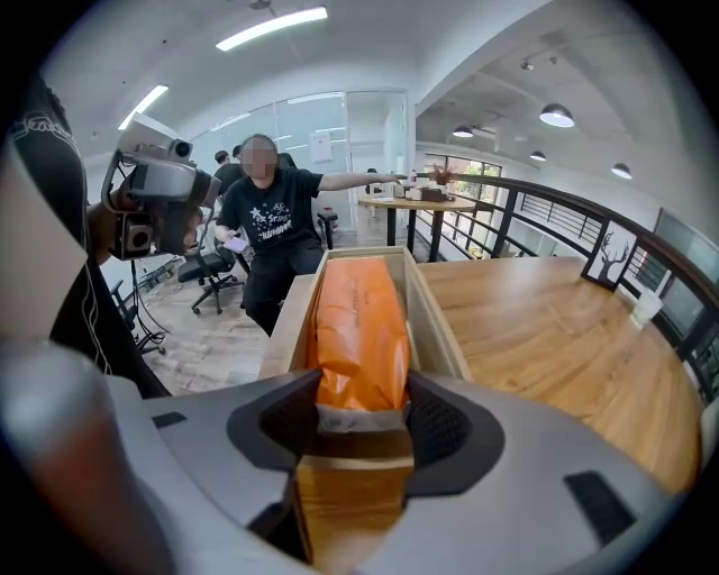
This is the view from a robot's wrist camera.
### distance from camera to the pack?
10.9 cm

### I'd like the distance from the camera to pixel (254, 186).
61.4 cm

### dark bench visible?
no

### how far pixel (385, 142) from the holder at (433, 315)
331.6 cm

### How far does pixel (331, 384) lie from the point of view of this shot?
9.0 cm

